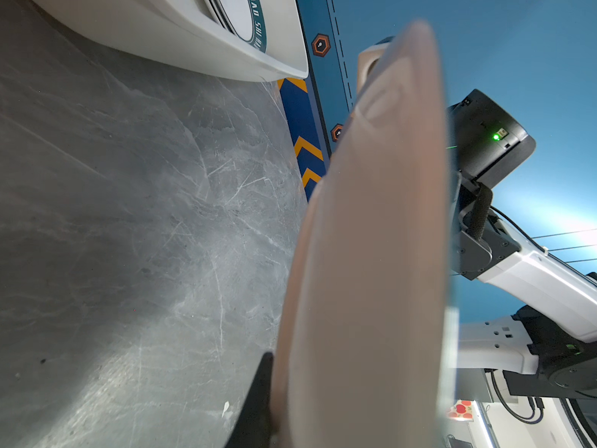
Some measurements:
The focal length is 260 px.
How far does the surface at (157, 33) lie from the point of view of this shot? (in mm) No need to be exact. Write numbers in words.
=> One hundred sixty-six millimetres.
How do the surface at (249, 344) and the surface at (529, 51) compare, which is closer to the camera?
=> The surface at (249, 344).
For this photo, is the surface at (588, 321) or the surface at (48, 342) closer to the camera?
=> The surface at (48, 342).
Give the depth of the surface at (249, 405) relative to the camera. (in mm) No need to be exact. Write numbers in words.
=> Sixty-seven millimetres.
